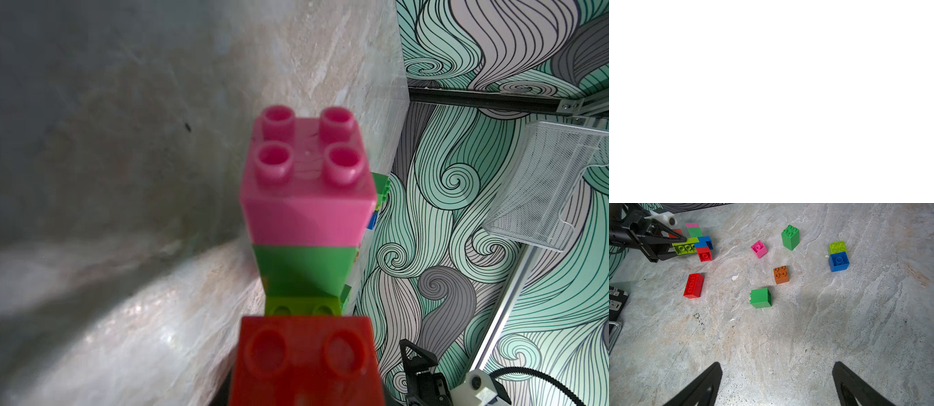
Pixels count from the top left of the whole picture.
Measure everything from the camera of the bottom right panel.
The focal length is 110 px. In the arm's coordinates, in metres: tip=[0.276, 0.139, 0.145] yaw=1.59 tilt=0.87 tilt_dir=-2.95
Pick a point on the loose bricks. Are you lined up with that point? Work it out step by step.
Loose bricks: pixel (760, 298)
Where the gripper would land if it went straight down: (789, 359)
Error right in the picture ≈ -0.055 m
Error up in the picture ≈ 0.115 m
Picture right, in the arm's axes = (cos(yaw), sin(yaw)) = (cos(1.59), sin(1.59)) = (-0.019, 1.000)
Picture up, in the arm's axes = (-sin(yaw), cos(yaw)) = (-1.000, -0.019)
Move = error right · picture right + error up · picture up = -0.055 · (-0.019, 1.000) + 0.115 · (-1.000, -0.019) = (-0.114, -0.057) m
Goal = tip + move = (0.276, 0.139) + (-0.114, -0.057) = (0.162, 0.082) m
Distance to move = √((-0.114)² + (-0.057)²) = 0.127 m
Lined up (within 0.02 m)? 0.127 ≥ 0.02, so no
